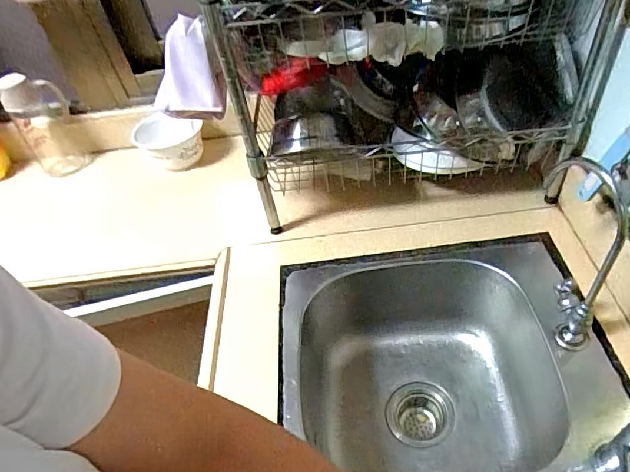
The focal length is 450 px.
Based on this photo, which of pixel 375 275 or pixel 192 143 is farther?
pixel 192 143

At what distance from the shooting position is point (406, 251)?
687 millimetres

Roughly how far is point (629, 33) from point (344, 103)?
440 millimetres

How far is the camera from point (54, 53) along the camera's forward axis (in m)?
0.958

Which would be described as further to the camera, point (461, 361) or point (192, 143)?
point (192, 143)

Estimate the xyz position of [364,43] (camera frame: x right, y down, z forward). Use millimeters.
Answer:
(65, -237, 581)

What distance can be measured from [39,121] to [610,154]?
3.364 ft

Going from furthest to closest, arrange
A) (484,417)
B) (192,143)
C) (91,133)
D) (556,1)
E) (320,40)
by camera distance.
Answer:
1. (91,133)
2. (192,143)
3. (484,417)
4. (320,40)
5. (556,1)

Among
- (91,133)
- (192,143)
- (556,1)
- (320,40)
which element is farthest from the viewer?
(91,133)

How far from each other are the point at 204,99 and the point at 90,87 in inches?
18.40

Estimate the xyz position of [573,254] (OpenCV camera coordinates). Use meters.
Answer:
(0.409, 0.030, 0.670)

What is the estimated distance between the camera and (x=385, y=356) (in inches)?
29.89

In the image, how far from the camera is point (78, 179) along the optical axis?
1.005 meters

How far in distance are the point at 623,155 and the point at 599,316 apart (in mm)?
203

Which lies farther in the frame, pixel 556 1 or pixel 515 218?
pixel 515 218

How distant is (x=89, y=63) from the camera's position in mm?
964

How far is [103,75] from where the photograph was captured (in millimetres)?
975

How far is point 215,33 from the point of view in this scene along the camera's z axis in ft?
1.897

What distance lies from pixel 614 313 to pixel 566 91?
327mm

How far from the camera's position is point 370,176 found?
74.2 cm

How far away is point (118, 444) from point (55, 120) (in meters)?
0.917

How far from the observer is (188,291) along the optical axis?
76.5 cm

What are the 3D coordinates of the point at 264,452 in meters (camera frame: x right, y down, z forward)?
(-0.036, 0.158, 0.317)
